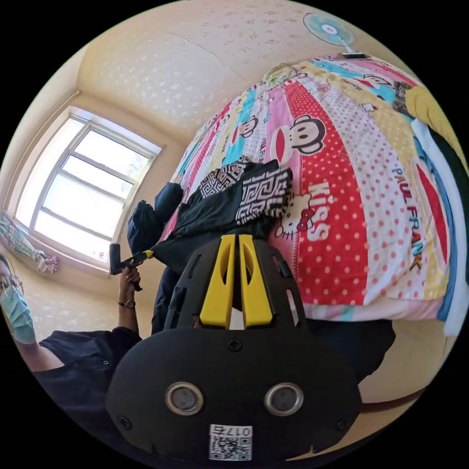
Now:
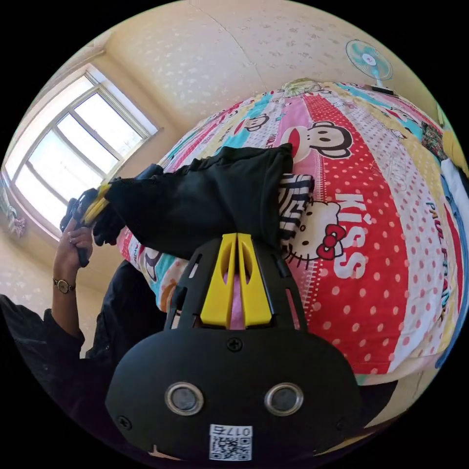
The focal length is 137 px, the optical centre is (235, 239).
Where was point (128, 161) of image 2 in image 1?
[143, 183]
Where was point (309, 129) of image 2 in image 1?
[291, 128]
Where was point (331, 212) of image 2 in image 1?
[305, 200]
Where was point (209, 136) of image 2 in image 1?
[212, 147]
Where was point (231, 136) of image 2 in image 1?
[230, 145]
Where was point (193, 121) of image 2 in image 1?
[192, 132]
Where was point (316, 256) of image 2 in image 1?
[296, 230]
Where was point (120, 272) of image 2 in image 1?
[168, 274]
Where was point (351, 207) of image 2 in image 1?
[319, 194]
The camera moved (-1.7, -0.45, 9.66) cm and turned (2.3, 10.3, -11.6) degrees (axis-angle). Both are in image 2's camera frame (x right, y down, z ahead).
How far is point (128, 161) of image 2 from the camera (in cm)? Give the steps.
In image 1: (143, 183)
Lens distortion: too large to triangulate
Depth ≈ 104.8 cm
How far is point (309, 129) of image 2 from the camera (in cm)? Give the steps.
In image 1: (291, 128)
Lens distortion: too large to triangulate
Depth ≈ 23.2 cm
